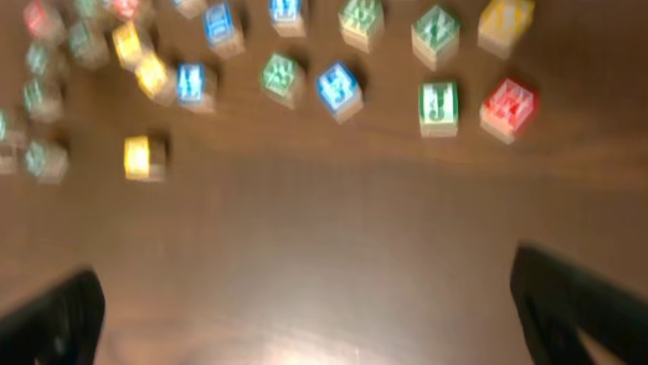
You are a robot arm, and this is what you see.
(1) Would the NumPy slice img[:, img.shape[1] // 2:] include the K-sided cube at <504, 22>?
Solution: yes
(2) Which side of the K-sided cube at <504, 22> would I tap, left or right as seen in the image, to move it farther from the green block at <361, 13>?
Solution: left
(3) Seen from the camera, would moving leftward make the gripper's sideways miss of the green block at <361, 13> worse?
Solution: yes
